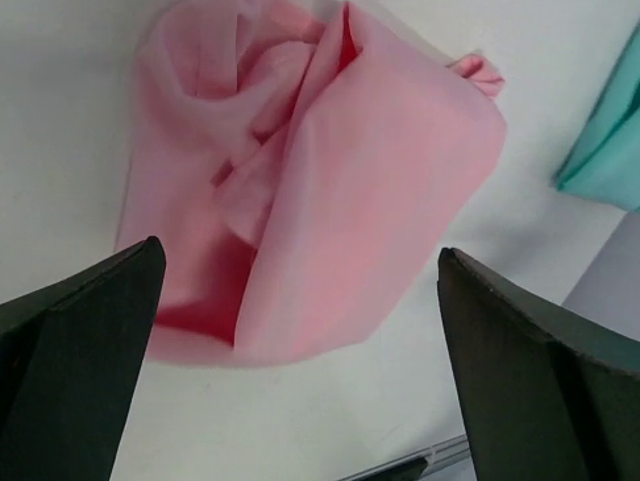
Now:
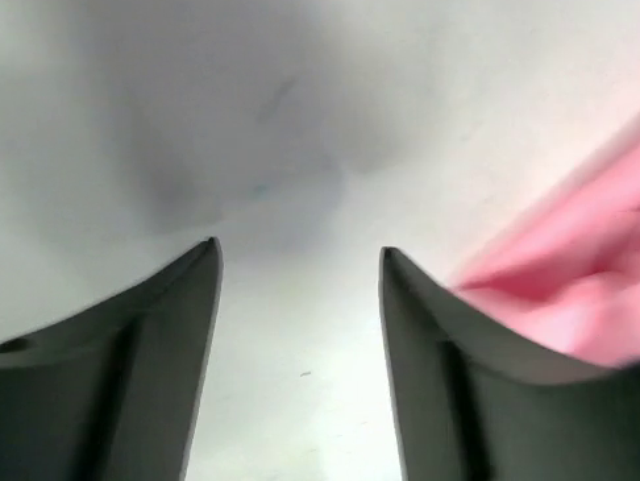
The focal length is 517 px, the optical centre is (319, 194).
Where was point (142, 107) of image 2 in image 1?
out of view
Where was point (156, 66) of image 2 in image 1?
out of view
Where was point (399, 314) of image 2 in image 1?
on the gripper
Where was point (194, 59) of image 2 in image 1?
out of view
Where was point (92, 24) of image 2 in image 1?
out of view
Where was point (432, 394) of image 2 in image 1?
on the gripper
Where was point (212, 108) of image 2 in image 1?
out of view
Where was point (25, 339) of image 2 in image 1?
on the gripper
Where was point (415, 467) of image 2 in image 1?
on the gripper
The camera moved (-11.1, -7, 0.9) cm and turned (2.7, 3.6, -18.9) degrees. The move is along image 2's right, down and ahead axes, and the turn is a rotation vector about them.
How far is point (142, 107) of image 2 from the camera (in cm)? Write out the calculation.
Same point in image 1: out of view, so can't triangulate
Depth ≈ 12.7 cm
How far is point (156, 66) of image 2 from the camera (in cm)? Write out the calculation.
Same point in image 1: out of view, so can't triangulate
Depth ≈ 12.1 cm
